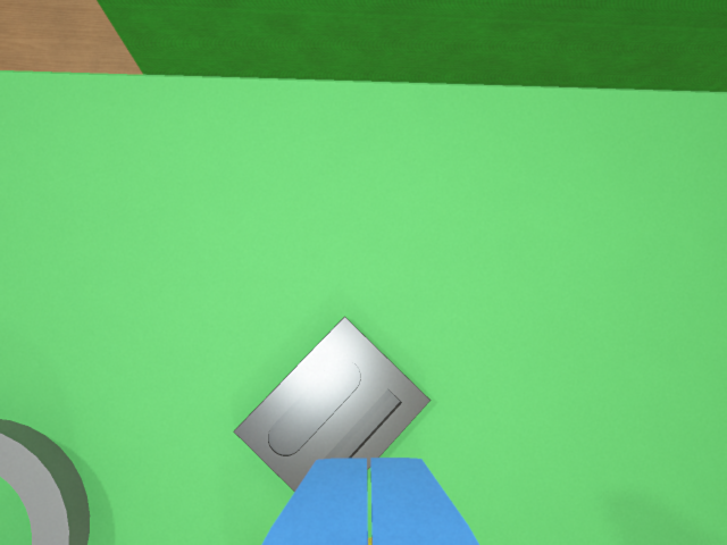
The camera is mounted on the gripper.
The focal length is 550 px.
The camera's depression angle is 81°.
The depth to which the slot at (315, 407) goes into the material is 0.3 centimeters.
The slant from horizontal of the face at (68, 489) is 90°.
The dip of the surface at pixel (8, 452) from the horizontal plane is 0°.
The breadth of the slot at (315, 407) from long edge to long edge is 1.8 centimeters.
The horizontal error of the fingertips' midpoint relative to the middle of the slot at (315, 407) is 1.3 centimeters.
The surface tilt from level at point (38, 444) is 90°.
